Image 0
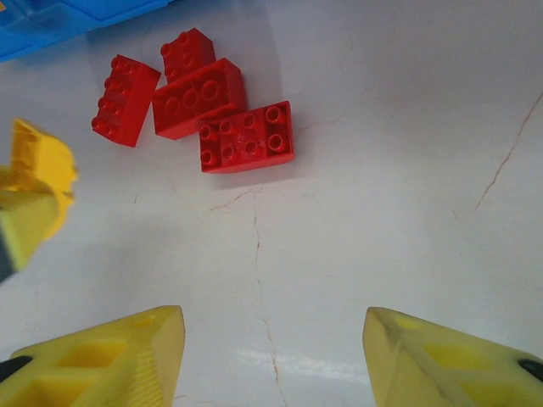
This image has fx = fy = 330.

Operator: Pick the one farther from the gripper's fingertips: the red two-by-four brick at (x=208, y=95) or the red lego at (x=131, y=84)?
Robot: The red lego.
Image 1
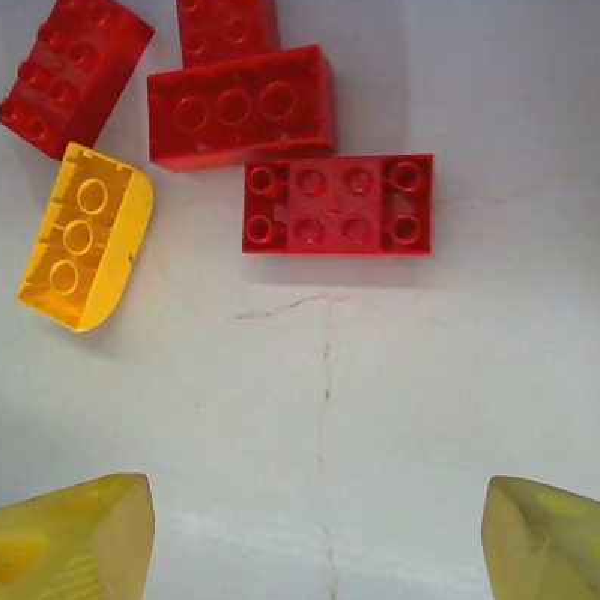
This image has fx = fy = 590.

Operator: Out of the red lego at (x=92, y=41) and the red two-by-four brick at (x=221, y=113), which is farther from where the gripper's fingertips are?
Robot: The red lego.
